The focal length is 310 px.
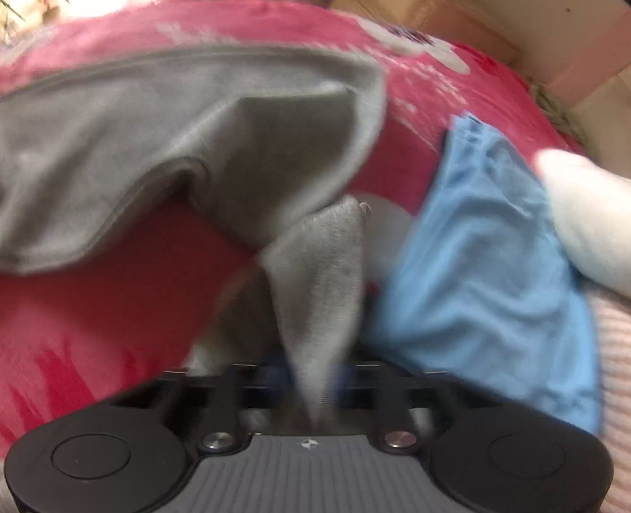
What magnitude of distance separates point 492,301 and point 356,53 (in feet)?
0.995

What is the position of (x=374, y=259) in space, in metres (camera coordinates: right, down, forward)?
(0.039, 0.002, 0.206)

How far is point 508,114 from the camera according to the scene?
0.387 metres

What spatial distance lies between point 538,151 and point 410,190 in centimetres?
31.7

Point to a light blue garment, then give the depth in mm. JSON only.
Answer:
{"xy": [492, 257], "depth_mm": 211}

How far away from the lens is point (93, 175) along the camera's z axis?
0.542 feet

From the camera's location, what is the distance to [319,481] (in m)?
0.045

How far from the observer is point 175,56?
0.741 feet

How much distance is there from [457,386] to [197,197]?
6.57 inches

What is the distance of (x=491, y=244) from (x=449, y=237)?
44 mm

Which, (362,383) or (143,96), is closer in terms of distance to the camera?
(362,383)

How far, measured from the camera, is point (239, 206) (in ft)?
0.617

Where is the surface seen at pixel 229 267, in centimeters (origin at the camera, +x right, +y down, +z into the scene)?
(-5.0, 0.6, 17.6)

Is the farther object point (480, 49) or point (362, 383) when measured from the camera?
point (480, 49)

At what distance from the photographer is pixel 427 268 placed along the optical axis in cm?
18.6

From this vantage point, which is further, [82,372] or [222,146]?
[222,146]

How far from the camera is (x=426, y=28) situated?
58.8 cm

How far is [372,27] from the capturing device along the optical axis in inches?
14.36
